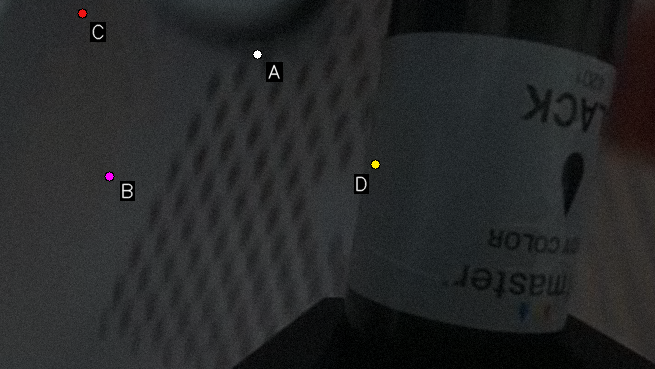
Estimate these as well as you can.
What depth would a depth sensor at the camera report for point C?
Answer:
18.1 centimeters
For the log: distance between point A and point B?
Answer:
5.9 centimeters
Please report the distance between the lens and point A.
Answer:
18.4 centimeters
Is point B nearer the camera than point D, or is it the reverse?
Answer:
point D
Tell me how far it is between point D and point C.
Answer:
13.1 centimeters
